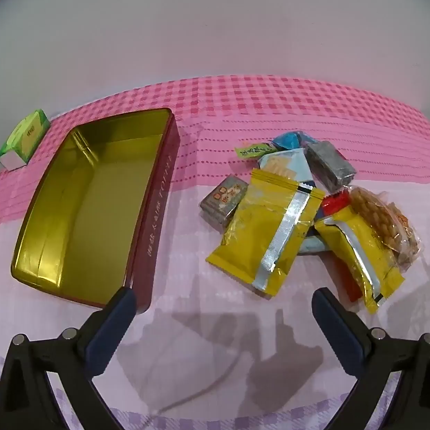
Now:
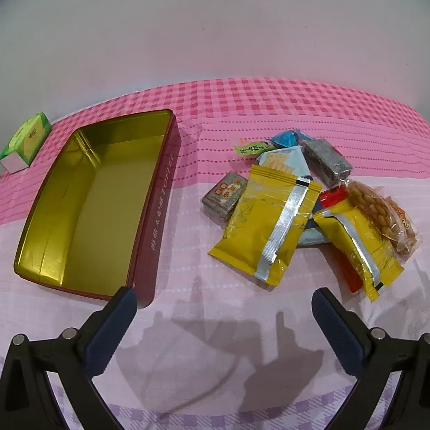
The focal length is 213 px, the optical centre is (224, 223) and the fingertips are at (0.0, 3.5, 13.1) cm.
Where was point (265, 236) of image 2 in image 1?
[264, 245]
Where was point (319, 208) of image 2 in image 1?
[321, 216]
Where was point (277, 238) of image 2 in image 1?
[277, 246]
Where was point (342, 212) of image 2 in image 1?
[344, 220]
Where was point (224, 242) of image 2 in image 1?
[222, 249]
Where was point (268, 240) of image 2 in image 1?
[267, 249]
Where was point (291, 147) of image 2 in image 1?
[294, 149]
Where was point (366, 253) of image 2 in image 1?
[367, 263]
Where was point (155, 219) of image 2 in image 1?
[152, 223]
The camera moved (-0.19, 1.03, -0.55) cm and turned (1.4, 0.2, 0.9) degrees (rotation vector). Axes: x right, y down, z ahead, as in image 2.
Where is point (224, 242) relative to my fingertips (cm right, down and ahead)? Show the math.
In image 1: (222, 249)
Lens distortion: small
Corrected for the turn = (222, 249) rotated by (-1.4, -0.2, -0.9) degrees = (222, 254)
Disparity in y = 254 - 242 = 12 px
Pixels from centre = 254 - 223 = 31 px
Depth = (focal length * move down - pixels from centre * move ahead) / disparity = (213 * 1.03 - 31 * (-0.55)) / 12 = (219.39 - (-17.05)) / 12 = 236.44 / 12 = 19.7 cm
Right of the camera = (x - centre x) * depth / focal length = (224 - 224) * 19.7 / 213 = 0.0 cm
Down from the camera = (y - centre y) * depth / focal length = (242 - 223) * 19.7 / 213 = 1.8 cm
Offset = (right, down, depth) - fingertips = (0.0, 1.8, 19.7) - (0.0, 3.5, 13.1) = (0.0, -1.7, 6.6) cm
Between the fingers? no
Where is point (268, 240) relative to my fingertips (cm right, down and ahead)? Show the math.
In image 1: (267, 249)
Lens distortion: small
Corrected for the turn = (267, 249) rotated by (-1.4, -0.2, -0.9) degrees = (267, 254)
Disparity in y = 254 - 240 = 14 px
Pixels from centre = 254 - 223 = 31 px
Depth = (focal length * move down - pixels from centre * move ahead) / disparity = (213 * 1.03 - 31 * (-0.55)) / 14 = (219.39 - (-17.05)) / 14 = 236.44 / 14 = 16.9 cm
Right of the camera = (x - centre x) * depth / focal length = (268 - 224) * 16.9 / 213 = 3.5 cm
Down from the camera = (y - centre y) * depth / focal length = (240 - 223) * 16.9 / 213 = 1.3 cm
Offset = (right, down, depth) - fingertips = (3.5, 1.3, 16.9) - (0.0, 3.5, 13.1) = (3.5, -2.2, 3.8) cm
Between the fingers? no
